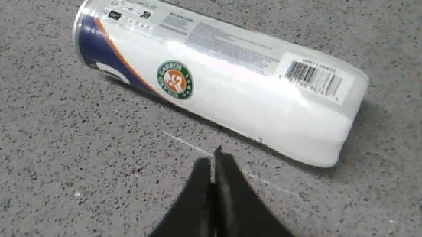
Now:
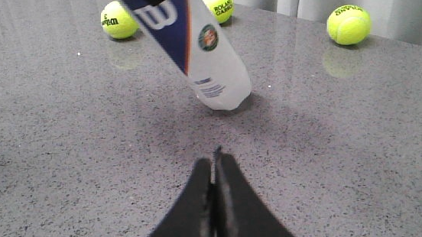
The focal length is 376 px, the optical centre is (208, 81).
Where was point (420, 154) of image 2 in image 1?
out of view
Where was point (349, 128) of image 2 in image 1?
[371, 49]
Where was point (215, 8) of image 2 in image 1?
out of view
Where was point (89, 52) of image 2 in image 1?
out of view
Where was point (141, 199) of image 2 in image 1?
[90, 196]
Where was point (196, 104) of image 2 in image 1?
hidden
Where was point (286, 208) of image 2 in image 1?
[283, 195]
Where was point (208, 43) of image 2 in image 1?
moved
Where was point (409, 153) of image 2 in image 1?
out of view
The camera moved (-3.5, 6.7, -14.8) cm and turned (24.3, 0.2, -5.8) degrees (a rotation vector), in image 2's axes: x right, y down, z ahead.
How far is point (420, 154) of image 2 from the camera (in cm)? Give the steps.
Match in image 1: out of view, so can't triangulate
Depth: about 41.2 cm
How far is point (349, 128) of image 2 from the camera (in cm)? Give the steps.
Match in image 1: (371, 49)
Lens distortion: small
With the camera's turn undone = (371, 49) rotated by (-24.3, -0.2, 5.8) degrees = (374, 232)
Disparity in y = 232 - 128 = 104 px
Pixels from centre = 232 - 81 = 151 px
Depth = (focal length * move down - pixels from centre * move ahead) / disparity = (376 * 6.7 - 151 * (-14.8)) / 104 = (2519.2 - (-2234.8)) / 104 = 4754 / 104 = 45.7 cm
